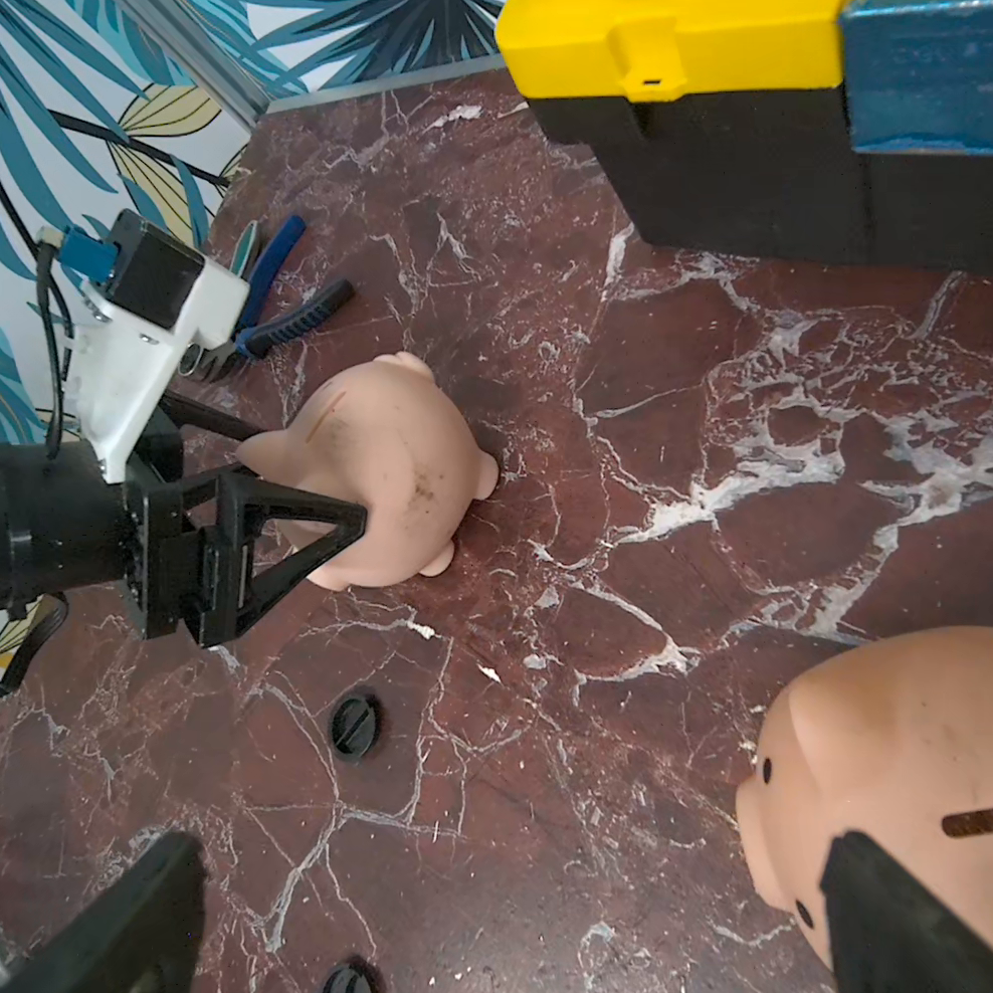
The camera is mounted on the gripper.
(1) If the peach-pink piggy bank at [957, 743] switched sides relative to the gripper, would it end up on the camera's left?
Solution: Yes.
(2) If the camera turned toward the peach-pink piggy bank and badly overshot, from which edge of the view would the peach-pink piggy bank leave, left or right?
Solution: Left.
